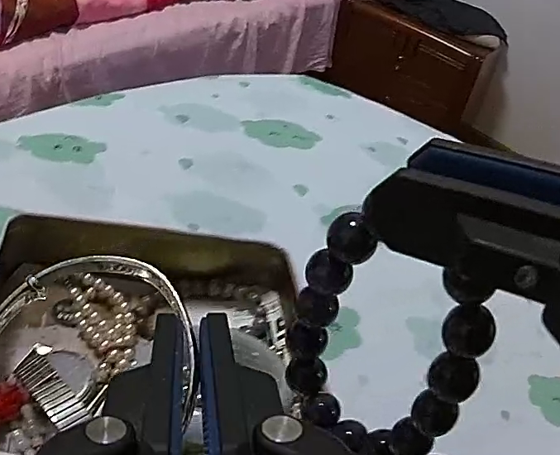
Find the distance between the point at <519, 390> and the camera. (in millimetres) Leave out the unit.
293
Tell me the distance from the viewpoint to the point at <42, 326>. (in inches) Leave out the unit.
9.2
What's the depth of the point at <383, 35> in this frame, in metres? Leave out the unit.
1.607
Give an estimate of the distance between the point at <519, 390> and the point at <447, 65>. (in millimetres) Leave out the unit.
1436
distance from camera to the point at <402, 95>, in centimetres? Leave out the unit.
165.8
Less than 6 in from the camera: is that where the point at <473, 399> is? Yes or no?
no
